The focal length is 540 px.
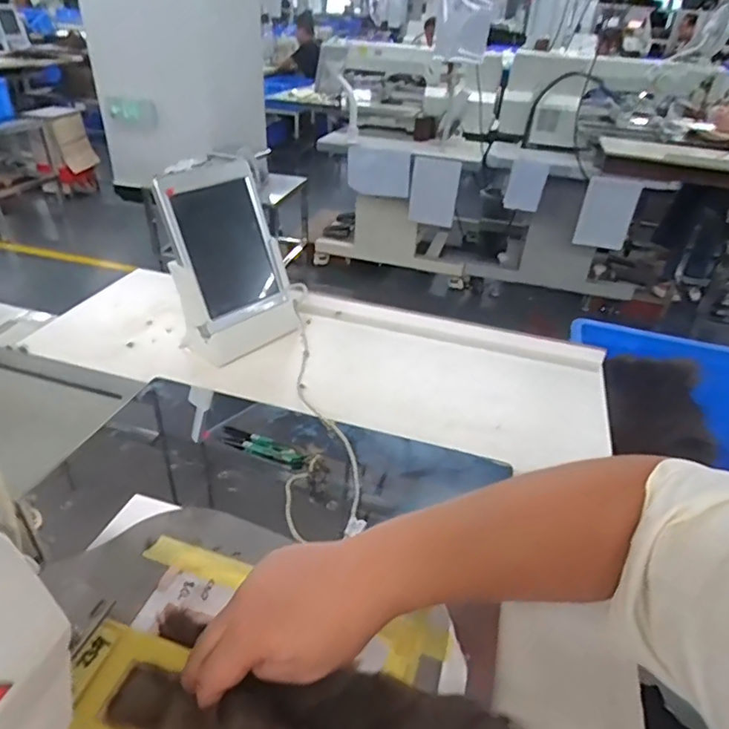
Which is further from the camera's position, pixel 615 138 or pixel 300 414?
pixel 615 138

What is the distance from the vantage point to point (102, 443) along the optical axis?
585 mm

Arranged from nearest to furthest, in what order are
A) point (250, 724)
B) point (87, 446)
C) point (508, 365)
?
point (250, 724), point (87, 446), point (508, 365)

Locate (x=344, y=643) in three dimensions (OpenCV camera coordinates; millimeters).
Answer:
(-12, 173, 333)

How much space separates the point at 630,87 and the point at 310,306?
7.321ft

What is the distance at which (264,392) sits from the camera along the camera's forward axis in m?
0.703

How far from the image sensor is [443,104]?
2555mm

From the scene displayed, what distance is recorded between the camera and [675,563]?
0.326m

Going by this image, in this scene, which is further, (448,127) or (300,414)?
(448,127)

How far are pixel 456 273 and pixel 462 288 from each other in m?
0.088

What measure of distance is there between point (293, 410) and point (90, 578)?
0.276 m

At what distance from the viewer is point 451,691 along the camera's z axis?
1.288 ft

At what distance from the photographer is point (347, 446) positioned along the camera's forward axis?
1.937 ft

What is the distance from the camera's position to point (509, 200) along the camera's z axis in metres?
2.425

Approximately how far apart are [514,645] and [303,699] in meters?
0.183

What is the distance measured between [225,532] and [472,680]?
24.3 cm

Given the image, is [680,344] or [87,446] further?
[680,344]

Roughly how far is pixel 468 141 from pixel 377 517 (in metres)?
2.326

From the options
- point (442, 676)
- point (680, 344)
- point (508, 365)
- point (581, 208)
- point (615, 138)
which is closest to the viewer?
point (442, 676)

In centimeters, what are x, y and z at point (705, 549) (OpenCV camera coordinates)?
(19.7, 10.7, 31.0)

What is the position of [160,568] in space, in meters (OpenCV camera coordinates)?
(-0.175, 0.175, 0.461)

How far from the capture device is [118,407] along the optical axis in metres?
0.655

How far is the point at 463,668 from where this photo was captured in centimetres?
40.3
